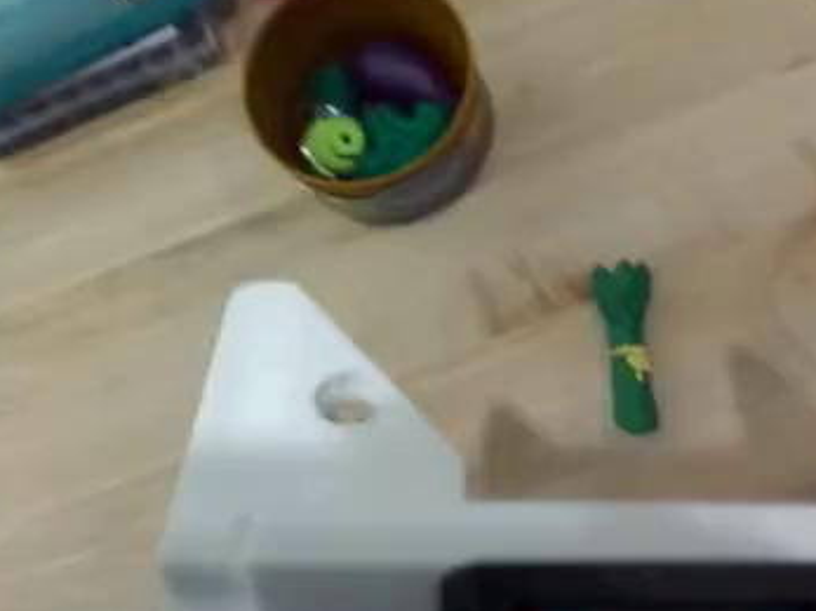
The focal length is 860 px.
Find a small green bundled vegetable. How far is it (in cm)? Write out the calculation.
Pixel: (624, 283)
Edge pixels: (619, 264), (628, 431)
Size in pixels = √((628 − 619)² + (431 − 264)²) = 167 px
Physical size ≈ 10.2 cm
Depth = focal length × physical size / size in pixels = 860 × 10.2 / 167 = 52.5 cm
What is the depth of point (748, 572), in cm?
9.8
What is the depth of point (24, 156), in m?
0.649
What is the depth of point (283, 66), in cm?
55.6
